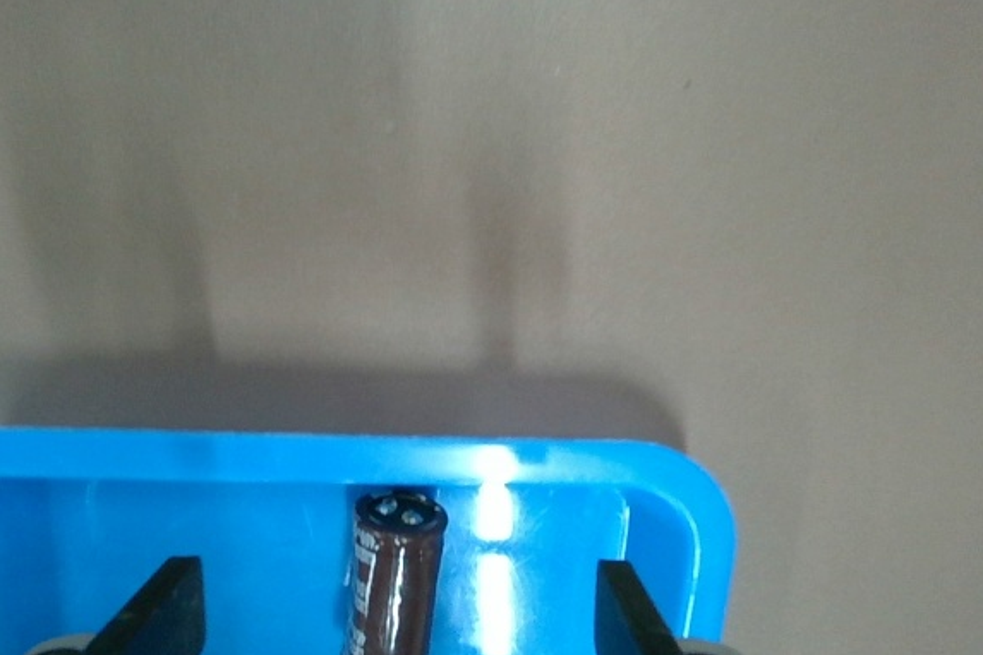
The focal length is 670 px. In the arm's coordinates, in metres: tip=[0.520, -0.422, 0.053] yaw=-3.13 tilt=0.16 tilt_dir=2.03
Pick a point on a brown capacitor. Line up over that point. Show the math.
Brown capacitor: at (398, 527)
Spot straight below the gripper: (398, 535)
Gap right in the picture ≈ 0.000 m
Gap up in the picture ≈ 0.000 m
Picture right, in the arm's axes = (cos(yaw), sin(yaw)) = (cos(-3.13), sin(-3.13)) = (-1.000, -0.012)
Picture up, in the arm's axes = (-sin(yaw), cos(yaw)) = (0.012, -1.000)
Move = gap right × picture right + gap up × picture up = 0.000 × (-1.000, -0.012) + 0.000 × (0.012, -1.000) = (0.000, 0.000) m
Goal = tip + move = (0.520, -0.422) + (0.000, 0.000) = (0.520, -0.422) m
Length of the move = √(0.000² + 0.000²) = 0.000 m
Lined up before the move (within 0.02 m)? 0.000 < 0.02, so yes
